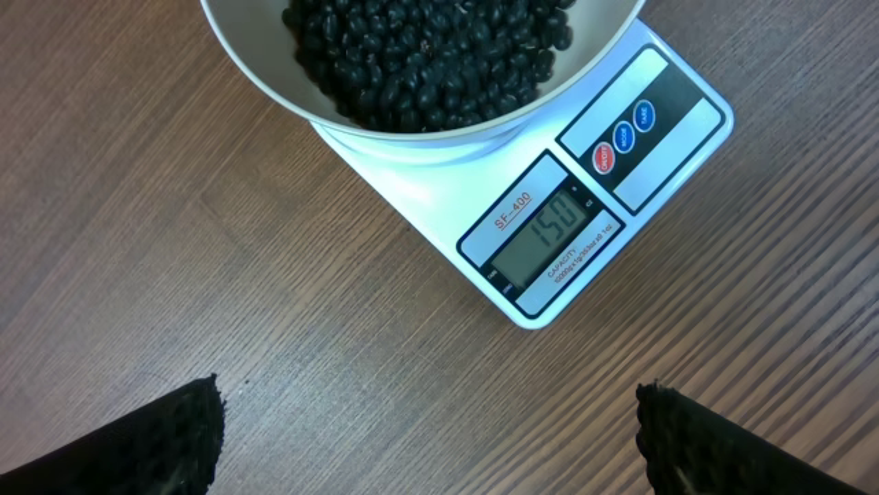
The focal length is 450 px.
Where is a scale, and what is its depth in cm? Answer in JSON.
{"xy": [532, 211], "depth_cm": 22.2}
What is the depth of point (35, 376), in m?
0.268
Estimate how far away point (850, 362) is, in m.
0.225
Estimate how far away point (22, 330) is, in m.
0.271
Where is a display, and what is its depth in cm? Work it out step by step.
Location: (547, 233)
Endpoints: (505, 275), (576, 202)
Apparent size = √((576 - 505)² + (275 - 202)²) = 102 px
Real size ≈ 5.1 cm
Distance from the camera = focal length · real size / apparent size = 450 · 5.1 / 102 = 22.5 cm
